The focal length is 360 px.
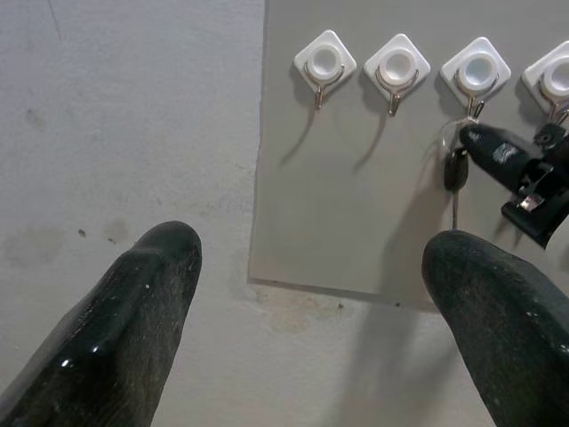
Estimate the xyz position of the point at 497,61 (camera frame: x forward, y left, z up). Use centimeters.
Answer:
(28.0, -16.3, 11.8)

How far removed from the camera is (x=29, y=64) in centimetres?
34.0

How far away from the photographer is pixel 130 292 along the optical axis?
65 millimetres

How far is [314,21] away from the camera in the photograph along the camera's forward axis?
0.976 ft

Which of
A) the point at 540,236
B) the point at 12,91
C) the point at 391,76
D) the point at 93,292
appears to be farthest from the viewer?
the point at 12,91

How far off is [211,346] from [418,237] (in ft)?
0.765

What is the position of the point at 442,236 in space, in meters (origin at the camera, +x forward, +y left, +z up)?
(0.098, -0.042, -0.006)

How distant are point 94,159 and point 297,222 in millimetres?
207

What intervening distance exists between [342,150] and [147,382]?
0.271 metres

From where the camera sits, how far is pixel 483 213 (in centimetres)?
30.7

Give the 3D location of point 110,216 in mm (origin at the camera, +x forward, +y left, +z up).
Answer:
(360, 177, -3)

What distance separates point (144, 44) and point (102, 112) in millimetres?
75

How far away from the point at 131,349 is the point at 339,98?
28.1 cm

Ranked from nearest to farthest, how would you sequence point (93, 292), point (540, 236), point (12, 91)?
point (93, 292), point (540, 236), point (12, 91)

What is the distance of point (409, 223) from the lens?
31.9 cm

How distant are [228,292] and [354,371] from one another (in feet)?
0.486

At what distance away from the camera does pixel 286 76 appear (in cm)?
30.9

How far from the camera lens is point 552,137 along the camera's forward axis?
0.218 metres

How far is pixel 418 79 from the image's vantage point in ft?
0.959

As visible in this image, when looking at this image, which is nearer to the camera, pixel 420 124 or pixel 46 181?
pixel 420 124

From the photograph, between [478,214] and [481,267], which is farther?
[478,214]

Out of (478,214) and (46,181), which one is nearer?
(478,214)

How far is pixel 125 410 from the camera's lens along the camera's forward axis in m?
0.062
